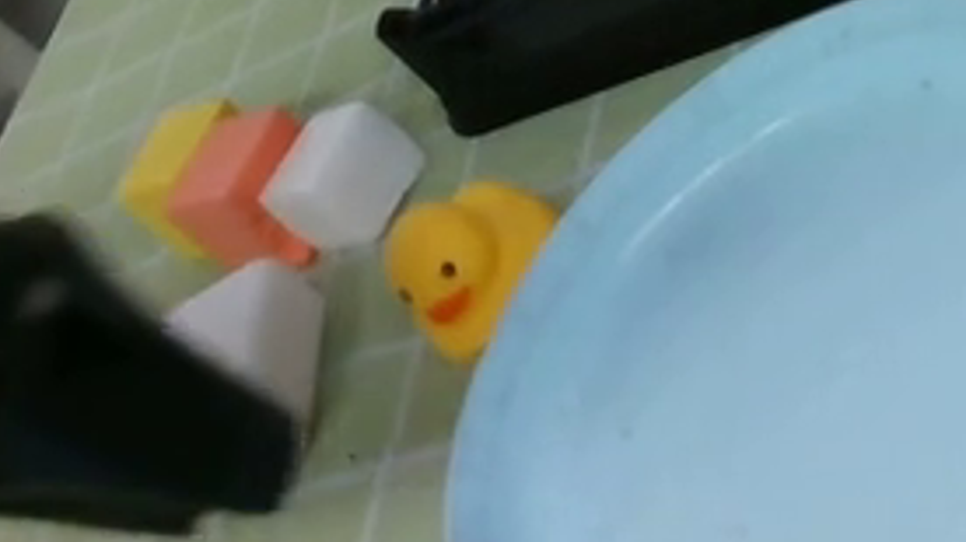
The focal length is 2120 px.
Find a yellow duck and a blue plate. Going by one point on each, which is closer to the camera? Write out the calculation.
Yellow duck: at (463, 253), depth ≈ 53.5 cm
Blue plate: at (827, 375), depth ≈ 47.1 cm
Compare the depths: 47.1 < 53.5
Answer: blue plate
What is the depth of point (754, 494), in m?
0.461
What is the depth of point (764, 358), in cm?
48.6
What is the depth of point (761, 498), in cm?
45.9
